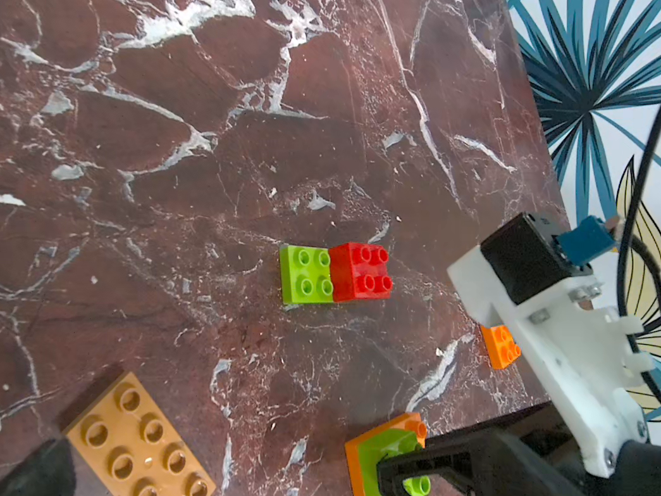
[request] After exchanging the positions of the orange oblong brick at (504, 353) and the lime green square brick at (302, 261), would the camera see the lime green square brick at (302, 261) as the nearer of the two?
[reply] No
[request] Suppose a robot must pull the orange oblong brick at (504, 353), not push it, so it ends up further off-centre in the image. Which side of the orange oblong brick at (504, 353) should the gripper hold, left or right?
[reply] Right
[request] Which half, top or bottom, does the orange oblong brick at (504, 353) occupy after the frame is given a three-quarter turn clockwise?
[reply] Top
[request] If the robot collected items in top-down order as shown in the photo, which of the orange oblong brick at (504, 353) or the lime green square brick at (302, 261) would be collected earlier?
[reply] The lime green square brick
